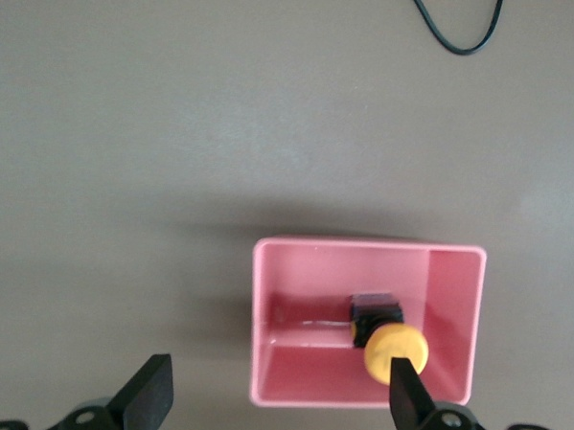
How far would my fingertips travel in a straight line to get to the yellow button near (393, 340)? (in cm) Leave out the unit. 8.5
